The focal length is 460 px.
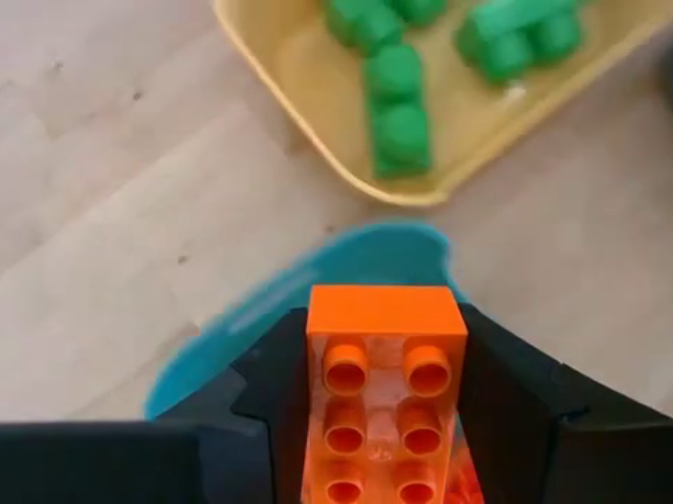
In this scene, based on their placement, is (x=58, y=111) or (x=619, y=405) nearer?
(x=619, y=405)

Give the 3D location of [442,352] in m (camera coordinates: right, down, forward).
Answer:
(0.020, 0.019, 0.088)

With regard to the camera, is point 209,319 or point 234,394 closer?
point 234,394

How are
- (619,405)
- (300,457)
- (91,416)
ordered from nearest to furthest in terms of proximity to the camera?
(619,405) < (300,457) < (91,416)

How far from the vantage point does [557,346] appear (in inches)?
10.13

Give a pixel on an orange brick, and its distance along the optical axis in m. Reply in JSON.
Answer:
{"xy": [384, 378], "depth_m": 0.089}

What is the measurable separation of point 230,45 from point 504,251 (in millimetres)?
205

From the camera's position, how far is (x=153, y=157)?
27.0cm

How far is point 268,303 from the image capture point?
18.9 cm

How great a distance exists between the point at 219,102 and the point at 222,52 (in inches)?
1.26

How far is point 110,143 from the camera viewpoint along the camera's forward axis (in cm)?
27.1

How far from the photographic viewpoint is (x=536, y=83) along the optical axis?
0.27m

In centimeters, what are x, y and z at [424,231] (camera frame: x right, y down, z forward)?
(3.7, -0.8, 19.1)

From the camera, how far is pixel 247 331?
189 mm

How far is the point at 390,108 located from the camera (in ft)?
0.78

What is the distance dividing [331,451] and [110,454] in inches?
2.44

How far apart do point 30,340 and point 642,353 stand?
35.3 centimetres

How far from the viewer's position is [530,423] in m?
0.07
